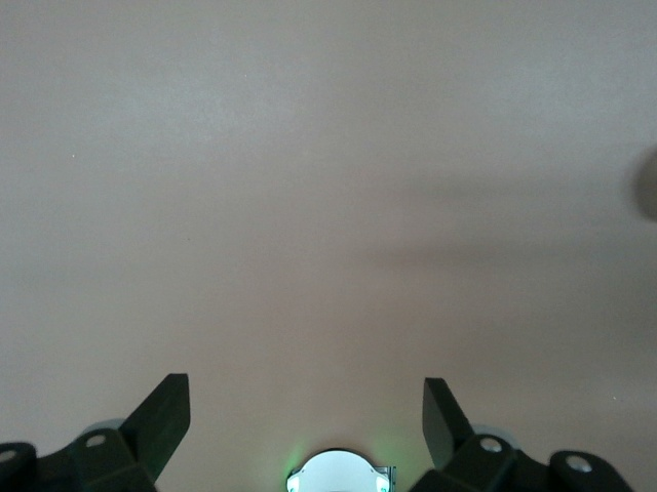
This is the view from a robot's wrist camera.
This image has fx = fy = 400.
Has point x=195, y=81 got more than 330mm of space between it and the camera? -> Yep
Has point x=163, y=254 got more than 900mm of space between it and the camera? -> Nope
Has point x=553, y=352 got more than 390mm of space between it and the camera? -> Yep
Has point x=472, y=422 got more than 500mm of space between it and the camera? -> Yep
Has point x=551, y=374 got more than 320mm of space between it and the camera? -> Yep
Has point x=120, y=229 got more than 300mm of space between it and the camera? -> Yep
